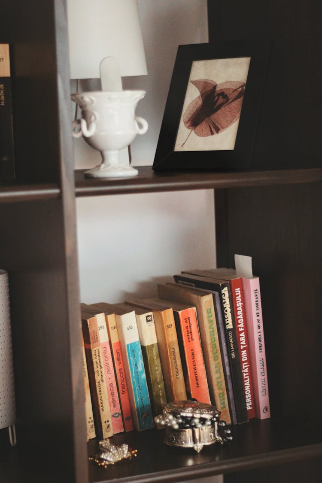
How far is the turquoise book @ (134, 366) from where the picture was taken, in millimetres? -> 1227 mm.
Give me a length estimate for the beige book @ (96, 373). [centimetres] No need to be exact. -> around 17 cm
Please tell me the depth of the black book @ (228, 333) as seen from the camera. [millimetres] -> 1260 mm from the camera.
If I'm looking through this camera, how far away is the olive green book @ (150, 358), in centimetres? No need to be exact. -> I'd say 124 cm.
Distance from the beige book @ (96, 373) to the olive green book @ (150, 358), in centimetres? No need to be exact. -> Estimated: 7 cm.
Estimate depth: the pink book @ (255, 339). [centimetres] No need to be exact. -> 127 cm from the camera.
